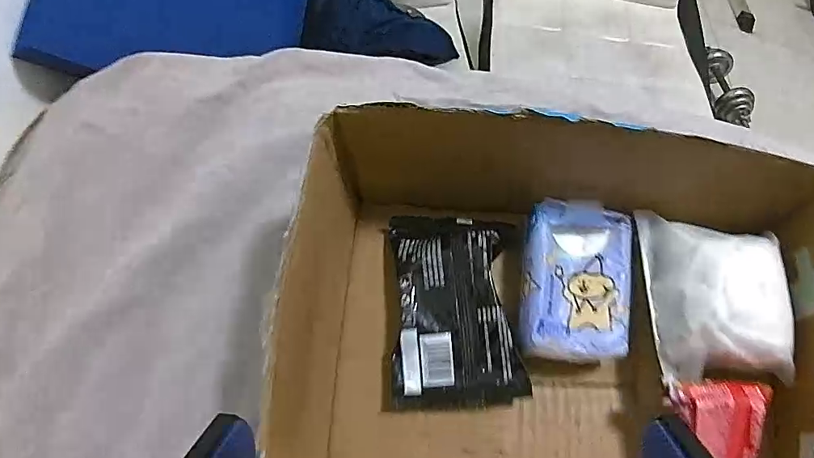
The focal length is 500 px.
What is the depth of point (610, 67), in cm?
80.4
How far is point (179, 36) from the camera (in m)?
0.480
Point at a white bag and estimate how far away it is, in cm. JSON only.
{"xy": [718, 293], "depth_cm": 27.4}
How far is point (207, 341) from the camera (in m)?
0.307
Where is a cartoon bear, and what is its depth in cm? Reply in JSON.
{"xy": [576, 293], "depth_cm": 30.8}
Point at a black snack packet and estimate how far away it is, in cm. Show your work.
Pixel: (455, 321)
Edges: (460, 218), (460, 409)
Apparent span = 409 − 218 = 191 px
Real span ≈ 12.2 cm
Depth = focal length × real span ÷ apparent span = 500 × 12.2 ÷ 191 = 31.9 cm
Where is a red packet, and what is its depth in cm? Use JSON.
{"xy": [726, 426], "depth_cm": 25.7}
